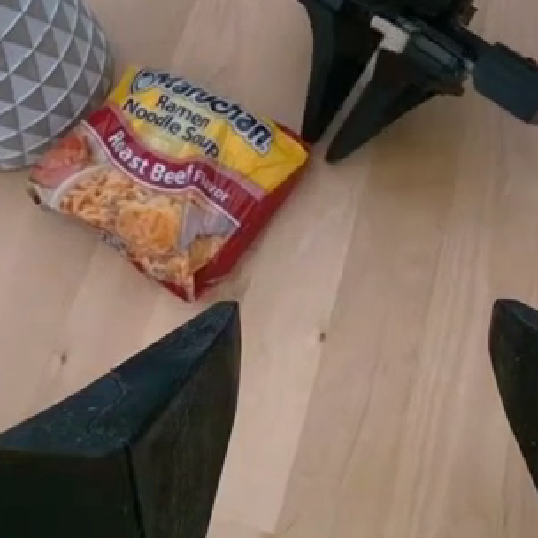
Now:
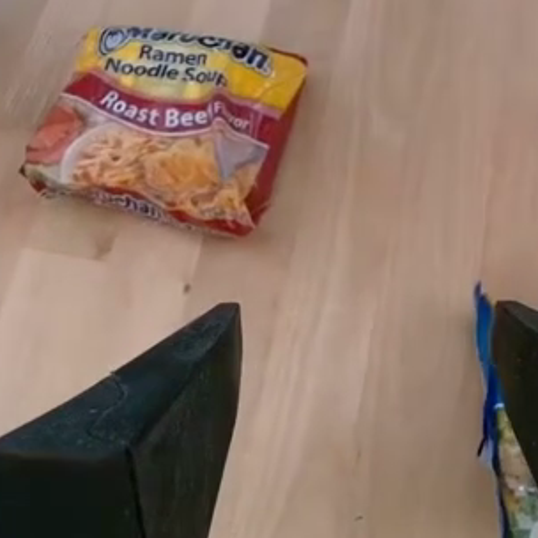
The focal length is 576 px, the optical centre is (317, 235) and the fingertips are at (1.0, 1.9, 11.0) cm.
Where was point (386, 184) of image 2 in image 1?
[526, 234]
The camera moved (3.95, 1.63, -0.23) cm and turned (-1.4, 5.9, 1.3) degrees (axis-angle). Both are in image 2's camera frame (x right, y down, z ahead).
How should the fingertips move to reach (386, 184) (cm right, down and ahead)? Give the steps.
Match in image 1: (526, 234)
Lens distortion: small
Without the rotation = (526, 234) rotated by (1.4, -5.9, -1.3) degrees = (461, 216)
Parallax in x = 461 - 386 = 75 px
Pixels from centre = 461 - 317 = 144 px
Depth = (focal length * move right - pixels from centre * move ahead) / parallax = (576 * 3.95 - 144 * (-0.23)) / 75 = (2275.2 - (-33.12)) / 75 = 2308.32 / 75 = 30.8 cm
Right of the camera = (x - centre x) * depth / focal length = (386 - 317) * 30.8 / 576 = 3.7 cm
Down from the camera = (y - centre y) * depth / focal length = (184 - 235) * 30.8 / 576 = -2.7 cm
From the fingertips = (right, down, depth) - fingertips = (3.7, -2.7, 30.8) - (1.0, 1.9, 11.0) = (2.7, -4.6, 19.8) cm
Between the fingers? no
